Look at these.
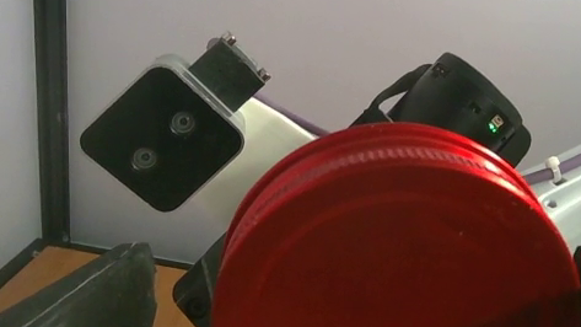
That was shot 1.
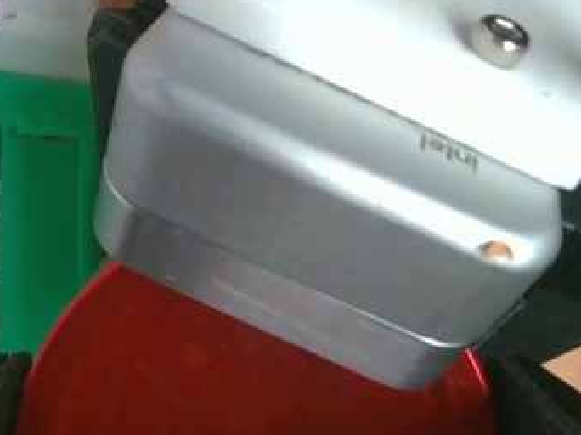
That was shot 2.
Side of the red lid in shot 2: left.
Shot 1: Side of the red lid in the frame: right.
